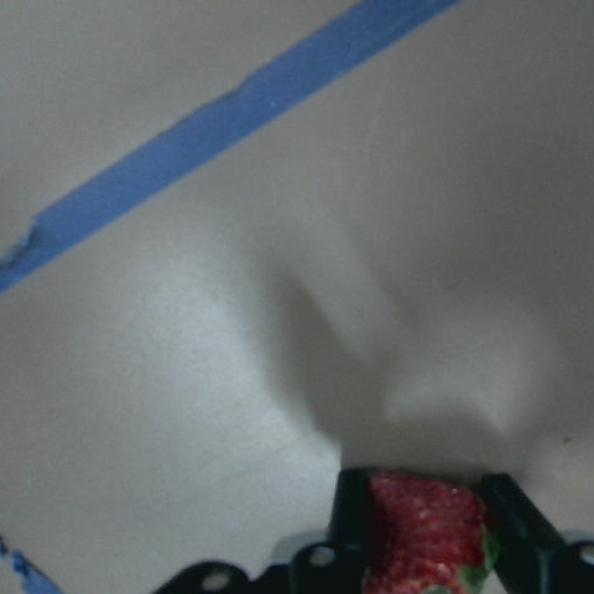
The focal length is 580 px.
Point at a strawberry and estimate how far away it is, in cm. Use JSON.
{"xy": [436, 547], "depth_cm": 12.5}
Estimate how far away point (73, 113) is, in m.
0.123
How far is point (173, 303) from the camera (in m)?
0.137
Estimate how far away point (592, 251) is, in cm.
13.3
